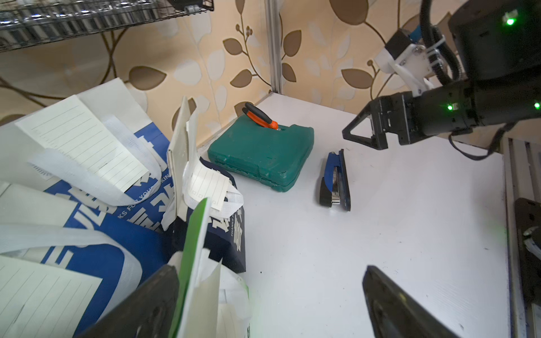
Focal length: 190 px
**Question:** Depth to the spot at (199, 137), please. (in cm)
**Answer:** 61.9

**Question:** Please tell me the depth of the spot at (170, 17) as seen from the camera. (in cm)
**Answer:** 30.4

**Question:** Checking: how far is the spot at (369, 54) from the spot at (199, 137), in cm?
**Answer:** 58.6

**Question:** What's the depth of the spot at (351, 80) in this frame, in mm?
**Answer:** 650

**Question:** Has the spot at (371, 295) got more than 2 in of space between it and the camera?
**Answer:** yes

